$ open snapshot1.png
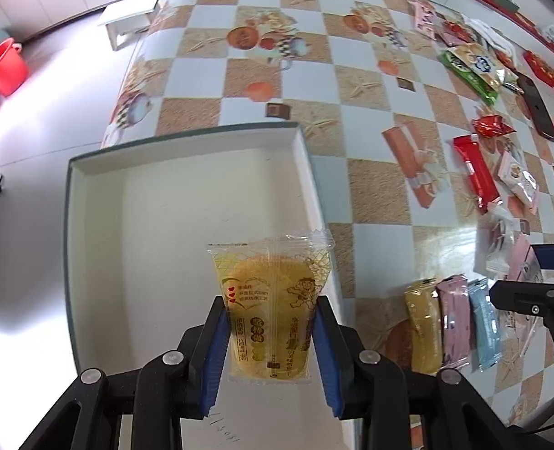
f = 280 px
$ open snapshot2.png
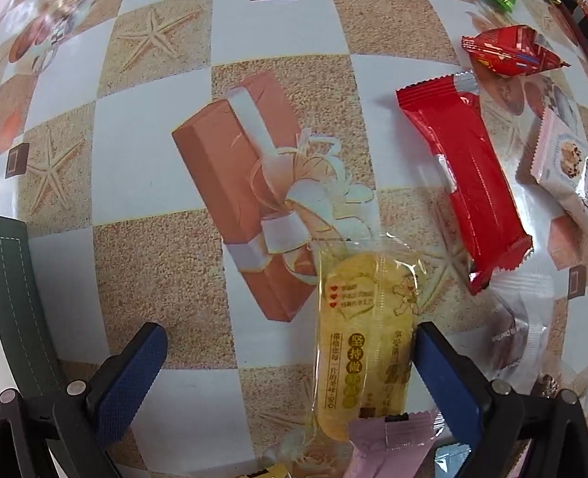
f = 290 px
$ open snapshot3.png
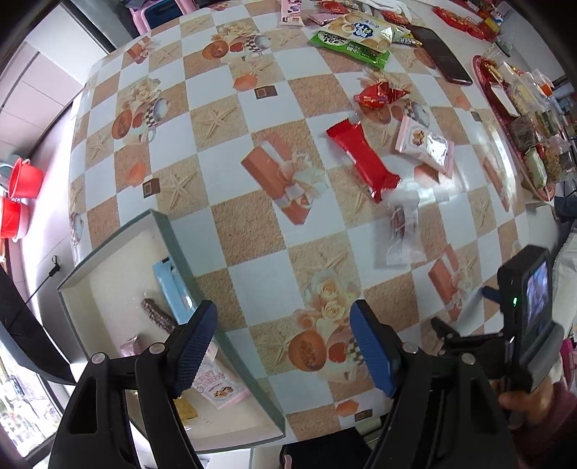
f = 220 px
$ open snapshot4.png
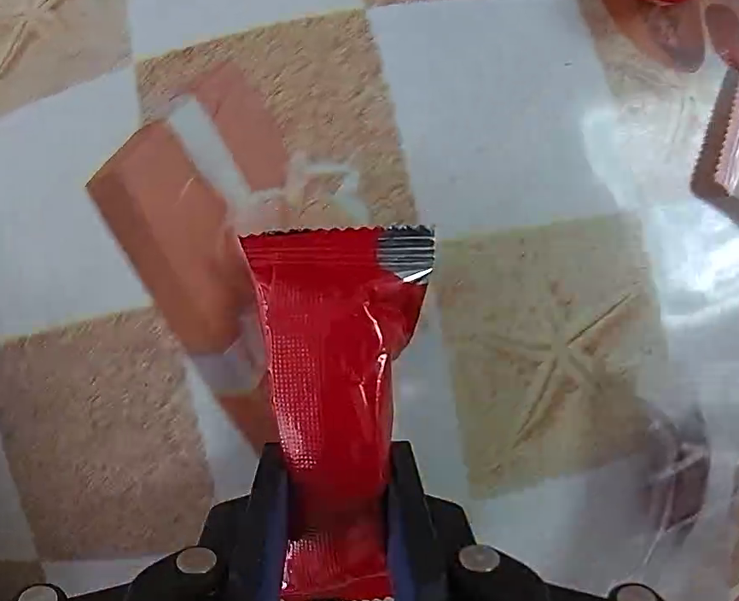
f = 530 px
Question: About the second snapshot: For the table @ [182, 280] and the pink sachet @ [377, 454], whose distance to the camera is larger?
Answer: The more distant is the table.

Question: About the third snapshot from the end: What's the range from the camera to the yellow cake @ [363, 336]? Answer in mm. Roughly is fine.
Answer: Estimated at 92 mm.

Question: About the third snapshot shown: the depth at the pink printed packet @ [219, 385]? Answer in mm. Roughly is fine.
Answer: It's roughly 191 mm from the lens.

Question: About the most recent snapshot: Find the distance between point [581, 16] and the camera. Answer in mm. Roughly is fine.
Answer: Roughly 126 mm from the viewpoint.

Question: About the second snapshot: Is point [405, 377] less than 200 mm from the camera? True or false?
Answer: true

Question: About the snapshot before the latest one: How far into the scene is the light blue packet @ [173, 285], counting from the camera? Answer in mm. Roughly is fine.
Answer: It's about 198 mm away.

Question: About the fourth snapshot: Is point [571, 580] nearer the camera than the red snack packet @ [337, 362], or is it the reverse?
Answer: The red snack packet @ [337, 362] is nearer.

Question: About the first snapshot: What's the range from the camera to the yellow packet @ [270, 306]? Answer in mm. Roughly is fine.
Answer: About 109 mm from the camera.

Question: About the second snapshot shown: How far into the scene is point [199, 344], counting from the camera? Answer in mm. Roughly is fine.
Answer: Estimated at 104 mm.

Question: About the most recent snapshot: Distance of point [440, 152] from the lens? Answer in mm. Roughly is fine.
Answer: The depth is 123 mm.

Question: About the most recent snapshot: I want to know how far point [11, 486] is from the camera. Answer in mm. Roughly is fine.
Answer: Approximately 116 mm.

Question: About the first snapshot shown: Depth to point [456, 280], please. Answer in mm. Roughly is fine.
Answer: Depth: 227 mm.

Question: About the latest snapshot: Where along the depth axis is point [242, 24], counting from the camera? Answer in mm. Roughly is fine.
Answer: I'd estimate 120 mm.

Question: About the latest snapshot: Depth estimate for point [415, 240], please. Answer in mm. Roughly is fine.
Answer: Point [415, 240] sits about 96 mm away.

